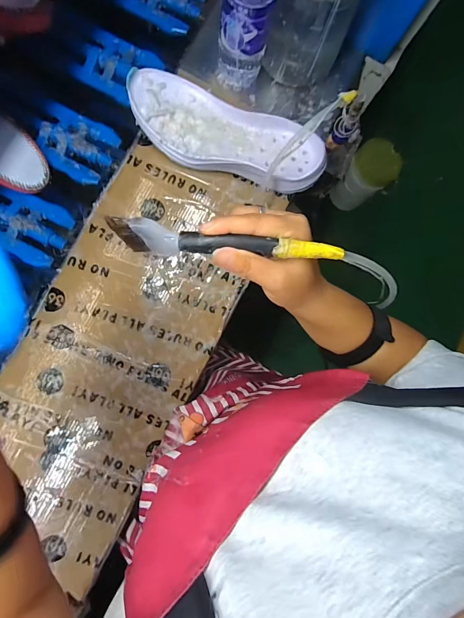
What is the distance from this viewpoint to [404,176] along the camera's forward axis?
599 mm

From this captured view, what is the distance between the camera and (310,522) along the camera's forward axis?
20.2 centimetres

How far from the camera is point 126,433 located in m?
0.47

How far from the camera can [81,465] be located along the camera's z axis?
0.46m

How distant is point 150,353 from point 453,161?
0.52 m

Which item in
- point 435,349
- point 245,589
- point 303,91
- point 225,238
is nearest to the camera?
point 245,589

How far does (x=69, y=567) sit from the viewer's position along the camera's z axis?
1.464 ft

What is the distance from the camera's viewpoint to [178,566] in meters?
0.21

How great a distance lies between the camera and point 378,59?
560mm

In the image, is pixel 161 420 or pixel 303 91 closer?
pixel 161 420

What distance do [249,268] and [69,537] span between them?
0.44 m

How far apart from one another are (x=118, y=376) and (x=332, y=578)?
360 mm

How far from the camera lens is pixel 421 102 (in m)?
0.54

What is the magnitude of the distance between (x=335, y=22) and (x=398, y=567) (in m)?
0.55

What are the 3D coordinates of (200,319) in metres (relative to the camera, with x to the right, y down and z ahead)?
(-0.044, 0.014, 0.487)

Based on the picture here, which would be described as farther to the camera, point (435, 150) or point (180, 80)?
point (435, 150)

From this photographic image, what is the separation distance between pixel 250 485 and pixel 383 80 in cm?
66.1

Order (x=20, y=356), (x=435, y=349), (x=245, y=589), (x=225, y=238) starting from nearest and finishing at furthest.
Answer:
1. (x=245, y=589)
2. (x=225, y=238)
3. (x=435, y=349)
4. (x=20, y=356)

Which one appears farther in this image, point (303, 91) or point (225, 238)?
point (303, 91)

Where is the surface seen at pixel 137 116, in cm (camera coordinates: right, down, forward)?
(-12.6, -25.6, 45.9)

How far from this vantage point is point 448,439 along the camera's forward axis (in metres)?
0.22

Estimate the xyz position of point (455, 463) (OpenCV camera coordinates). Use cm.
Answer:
(13.3, 9.1, 20.5)

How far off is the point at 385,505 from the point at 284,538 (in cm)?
6.1
